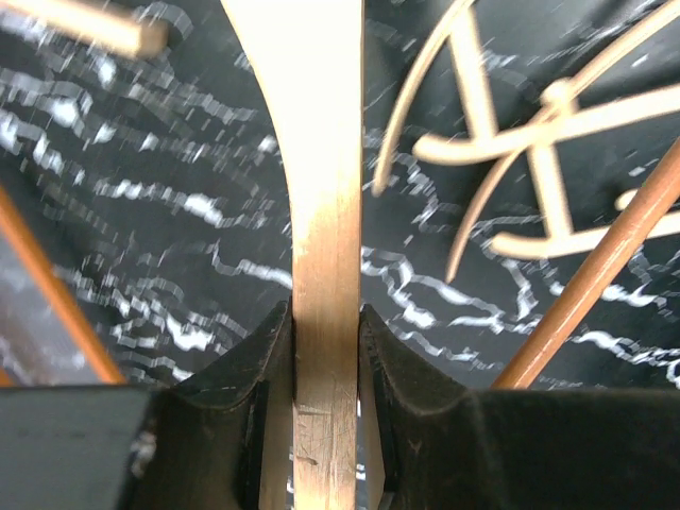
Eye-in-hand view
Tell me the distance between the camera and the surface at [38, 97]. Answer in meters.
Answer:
0.273
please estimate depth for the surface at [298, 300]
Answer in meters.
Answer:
0.117
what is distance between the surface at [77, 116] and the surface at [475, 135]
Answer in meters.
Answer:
0.251
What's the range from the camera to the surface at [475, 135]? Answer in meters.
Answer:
0.196
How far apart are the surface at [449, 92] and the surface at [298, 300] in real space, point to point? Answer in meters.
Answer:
0.148
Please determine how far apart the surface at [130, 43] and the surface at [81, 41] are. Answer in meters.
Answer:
0.058
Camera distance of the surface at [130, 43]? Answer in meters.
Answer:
0.214
